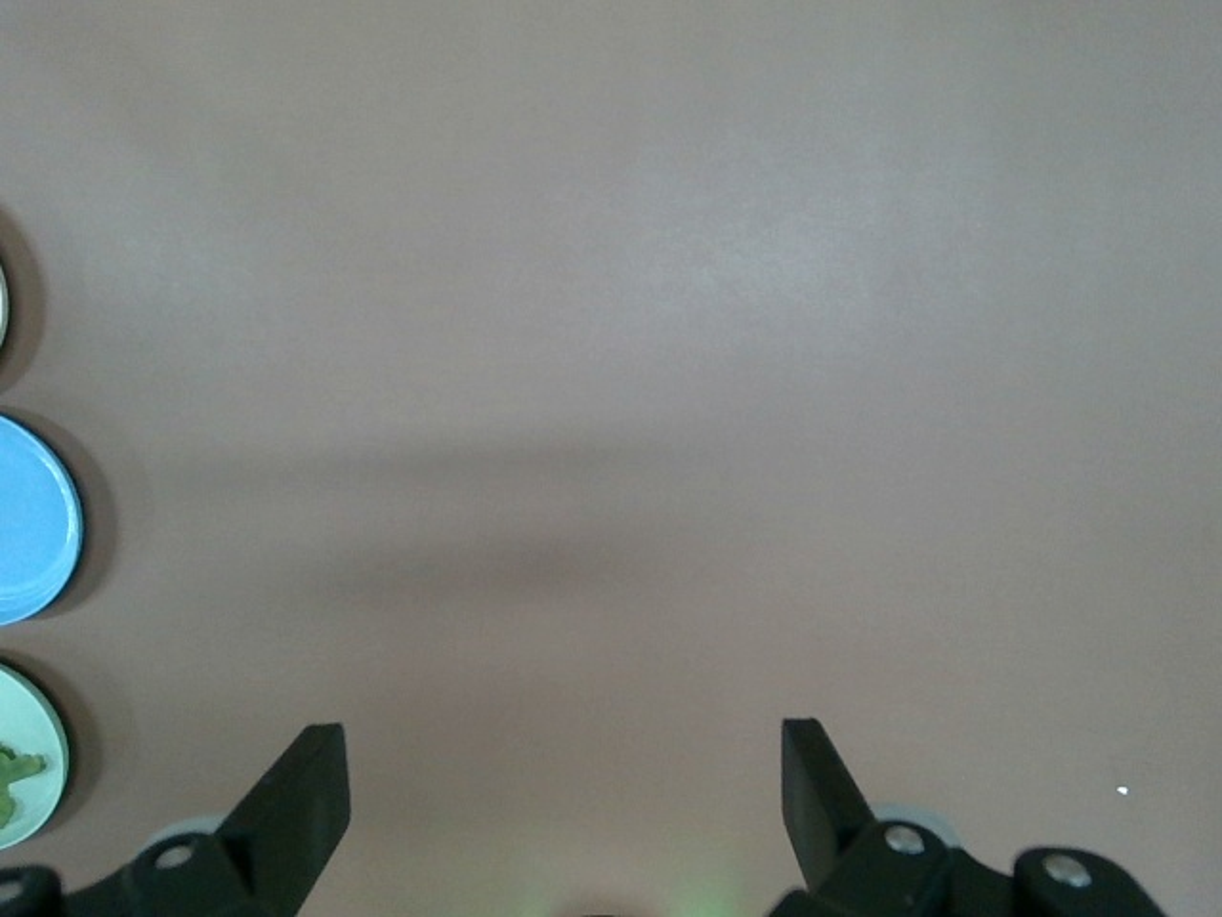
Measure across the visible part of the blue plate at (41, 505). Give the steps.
Actual size ~ 15.0 cm
Opposite edges: (41, 440), (41, 608)
Size in the image = 608 - 440 = 168 px
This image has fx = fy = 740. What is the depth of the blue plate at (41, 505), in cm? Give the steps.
Distance from the camera = focal length * actual size / size in the image = 740 * 15.0 / 168 = 66.1 cm
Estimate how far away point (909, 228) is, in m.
0.585
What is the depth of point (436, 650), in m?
0.662
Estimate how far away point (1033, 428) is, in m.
0.607
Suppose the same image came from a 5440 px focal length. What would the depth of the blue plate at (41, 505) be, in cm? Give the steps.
Distance from the camera = focal length * actual size / size in the image = 5440 * 15.0 / 168 = 485.7 cm
